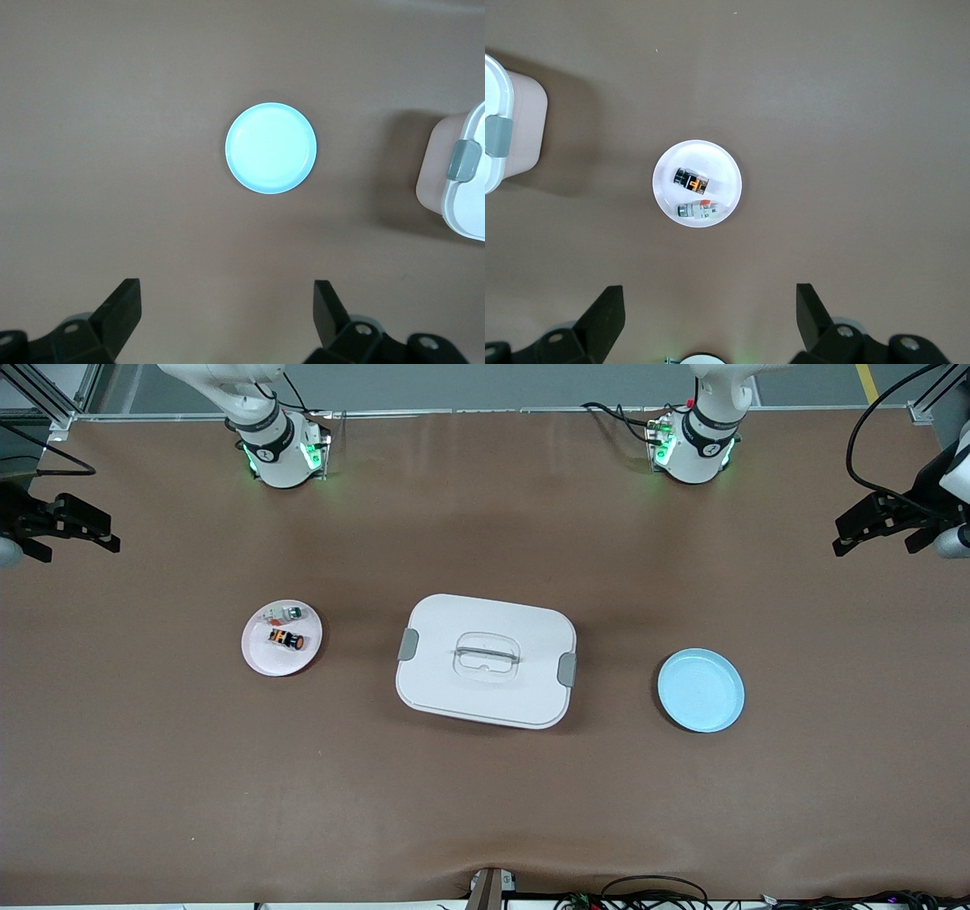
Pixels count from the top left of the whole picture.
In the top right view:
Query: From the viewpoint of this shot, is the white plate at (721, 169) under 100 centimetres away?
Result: Yep.
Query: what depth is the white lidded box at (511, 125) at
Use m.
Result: 0.470 metres, roughly.
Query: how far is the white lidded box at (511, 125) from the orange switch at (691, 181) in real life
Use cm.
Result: Looks like 31.3 centimetres.
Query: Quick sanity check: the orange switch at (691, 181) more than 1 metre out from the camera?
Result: Nope.
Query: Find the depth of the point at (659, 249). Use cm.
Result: I'd estimate 65.5 centimetres.
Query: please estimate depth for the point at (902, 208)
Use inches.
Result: 24.2 inches from the camera.
